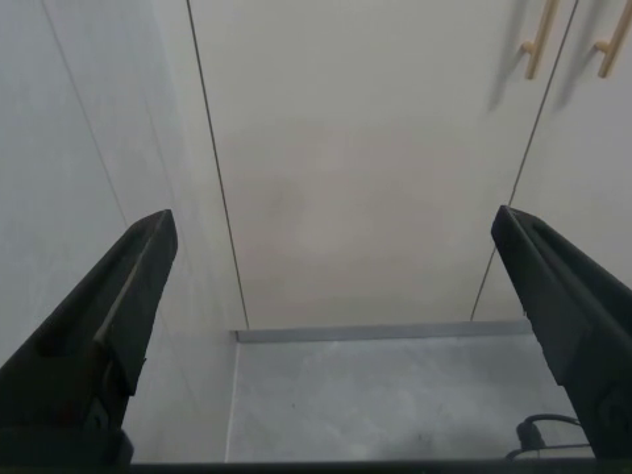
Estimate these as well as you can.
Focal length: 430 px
Question: For my depth test, please say which of the metal plinth strip at pixel (414, 333) and the point at (572, 167) is the farther object. Return JSON.
Answer: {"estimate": "metal plinth strip at pixel (414, 333)"}

Question: please estimate depth for the point at (362, 256)
Report lengths in cm. Roughly is fine. Return JSON.
Answer: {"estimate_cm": 65}

Question: Give me the depth of the point at (535, 128). Report lengths in cm. Roughly is fine. Return JSON.
Answer: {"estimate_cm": 49}

Question: Tell me the distance from the viewpoint to the point at (515, 371). Report lengths in cm. Roughly is fine. Return JSON.
Answer: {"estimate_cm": 83}

Question: I'd like to know the distance between the point at (433, 32) and the metal plinth strip at pixel (414, 333). Report lengths in cm. Roughly is fine. Return JSON.
Answer: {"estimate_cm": 61}

Question: camera to the point at (491, 50) distance pls
Report lengths in cm. Roughly is fine. Return JSON.
Answer: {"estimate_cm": 44}

